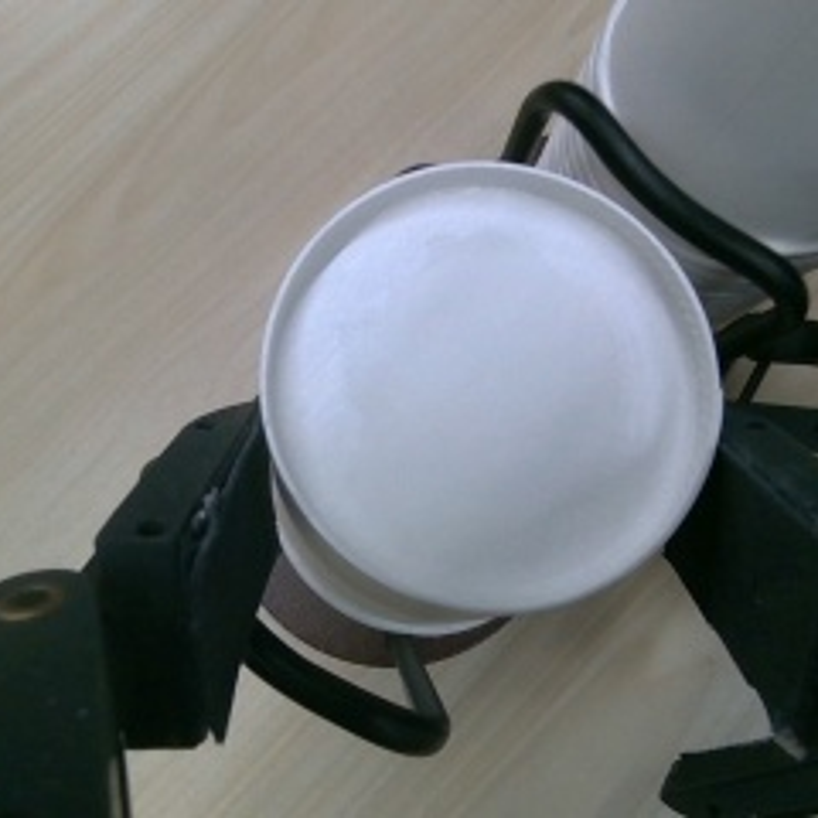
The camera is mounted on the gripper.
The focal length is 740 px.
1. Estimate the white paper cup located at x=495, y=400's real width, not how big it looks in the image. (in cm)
~5.2 cm
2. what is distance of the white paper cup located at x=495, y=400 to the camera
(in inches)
~3.3 in
